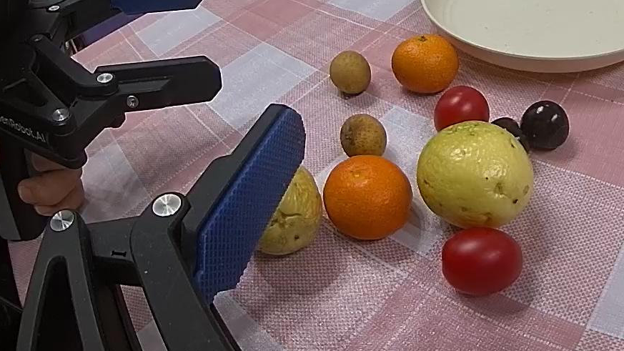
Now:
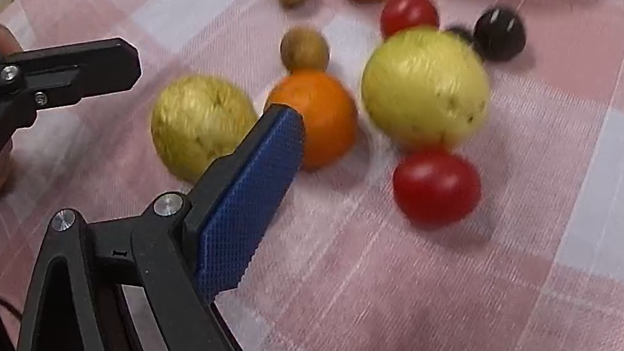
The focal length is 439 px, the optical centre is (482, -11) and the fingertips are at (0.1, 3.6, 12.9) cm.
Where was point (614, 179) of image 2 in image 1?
out of view
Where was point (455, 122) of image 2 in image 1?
[501, 203]
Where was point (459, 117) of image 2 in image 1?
[504, 199]
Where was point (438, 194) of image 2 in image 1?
[481, 265]
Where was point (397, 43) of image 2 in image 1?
[451, 133]
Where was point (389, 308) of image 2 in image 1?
out of view
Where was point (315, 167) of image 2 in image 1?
[369, 240]
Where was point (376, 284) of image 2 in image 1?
[419, 343]
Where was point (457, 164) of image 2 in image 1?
[501, 241]
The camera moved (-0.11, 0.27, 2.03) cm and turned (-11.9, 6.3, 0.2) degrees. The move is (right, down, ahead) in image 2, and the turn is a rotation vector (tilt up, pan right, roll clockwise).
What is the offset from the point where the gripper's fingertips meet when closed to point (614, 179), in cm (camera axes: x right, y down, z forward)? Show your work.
Match in image 1: out of view, so can't triangulate
Depth by eye ≈ 15.4 cm
Right of the camera ≈ 5.1 cm
Down from the camera ≈ 7.4 cm
Offset = (right, down, depth) - fingertips = (5.1, 7.4, 15.4) - (0.1, 3.6, 12.9) = (5.0, 3.8, 2.5) cm
Between the fingers? no
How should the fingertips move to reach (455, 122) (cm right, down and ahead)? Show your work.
Match in image 1: (501, 203)
Lens distortion: too large to triangulate
Depth by eye ≈ 14.6 cm
Right of the camera ≈ -0.9 cm
Down from the camera ≈ 4.6 cm
Offset = (right, down, depth) - fingertips = (-0.9, 4.6, 14.6) - (0.1, 3.6, 12.9) = (-1.0, 1.0, 1.7) cm
Between the fingers? maybe
